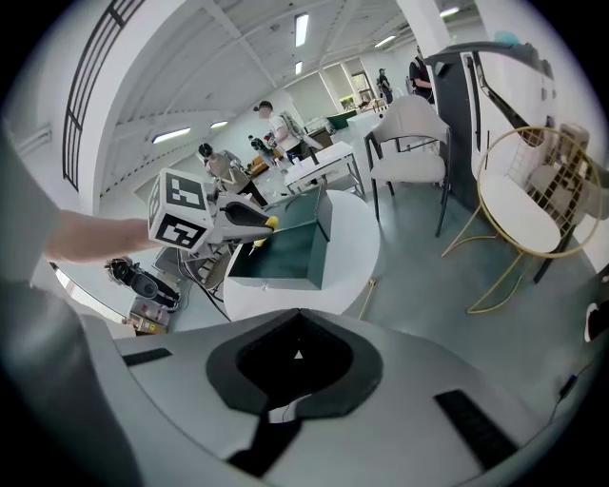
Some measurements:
Q: ok so pixel (180, 190) and the box seen at (284, 252), which one is further away from the camera in this shot
Use a full sentence.
A: When pixel (180, 190) and the box seen at (284, 252) are compared by camera distance, the farther is the box seen at (284, 252).
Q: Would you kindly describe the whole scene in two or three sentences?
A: This is a fisheye view of a large, bright room with white walls, ceiling lights and a grey-green floor. A dark green box sits on a round white table, and an arm reaches in from the left near a device with a white cube bearing black-and-white square markers. Chairs stand to the right, one with a round gold wire frame, and several people are further back among tables and equipment.
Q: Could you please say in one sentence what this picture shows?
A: A wide fisheye view of a bright indoor workspace shows a dark green box on a round white table, an arm reaching in with a marker-covered device, and chairs and people in the background.
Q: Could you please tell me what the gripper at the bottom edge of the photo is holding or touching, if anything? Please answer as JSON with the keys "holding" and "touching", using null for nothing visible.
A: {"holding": null, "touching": null}
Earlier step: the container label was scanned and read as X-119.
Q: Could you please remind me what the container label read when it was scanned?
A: It read X-119.
